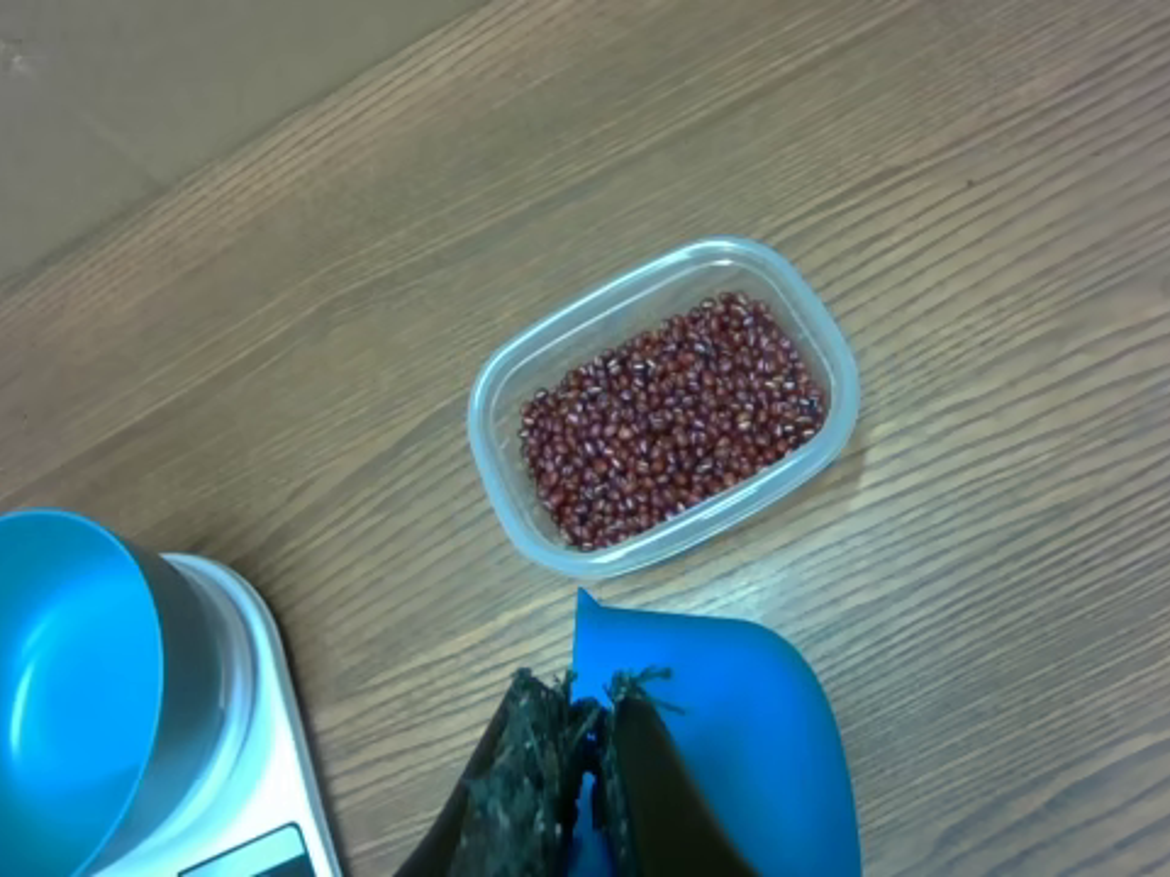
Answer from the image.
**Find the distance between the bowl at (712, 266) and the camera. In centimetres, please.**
35 centimetres.

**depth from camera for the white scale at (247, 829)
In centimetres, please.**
37 centimetres.

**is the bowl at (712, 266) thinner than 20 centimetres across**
Yep.

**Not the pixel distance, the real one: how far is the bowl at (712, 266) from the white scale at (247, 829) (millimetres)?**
343 millimetres.

